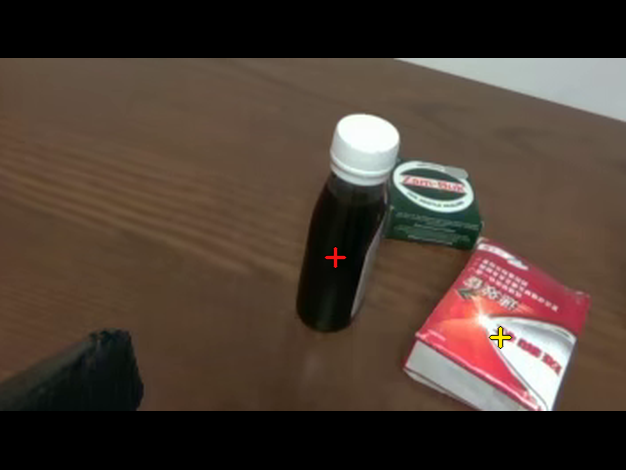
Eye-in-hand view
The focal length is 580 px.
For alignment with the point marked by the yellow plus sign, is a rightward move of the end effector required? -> Yep
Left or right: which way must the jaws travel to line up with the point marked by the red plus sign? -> left
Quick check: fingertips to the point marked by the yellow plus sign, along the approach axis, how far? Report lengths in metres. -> 0.139
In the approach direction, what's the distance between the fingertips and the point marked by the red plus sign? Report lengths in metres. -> 0.152
